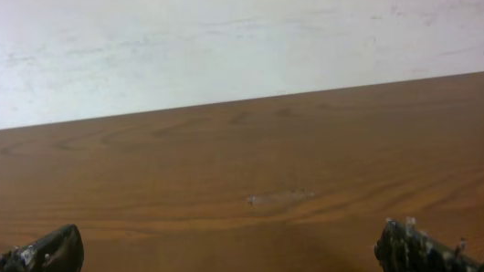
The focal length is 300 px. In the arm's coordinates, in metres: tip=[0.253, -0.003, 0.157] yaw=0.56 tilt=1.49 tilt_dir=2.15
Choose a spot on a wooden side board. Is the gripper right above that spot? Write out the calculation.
Wooden side board: pixel (149, 177)
Where the gripper would land: below the picture
Offset right in the picture ≈ -0.133 m
Offset up in the picture ≈ 0.274 m
Picture right, in the arm's axes = (cos(yaw), sin(yaw)) = (cos(0.56), sin(0.56)) = (0.847, 0.531)
Picture up, in the arm's axes = (-sin(yaw), cos(yaw)) = (-0.531, 0.847)
Move = offset right × picture right + offset up × picture up = -0.133 × (0.847, 0.531) + 0.274 × (-0.531, 0.847) = (-0.258, 0.161) m
New position = tip + move = (0.253, -0.003) + (-0.258, 0.161) = (-0.005, 0.158) m
Length of the move = √((-0.258)² + 0.161²) = 0.304 m
Lined up (within 0.02 m)? 0.304 ≥ 0.02, so no
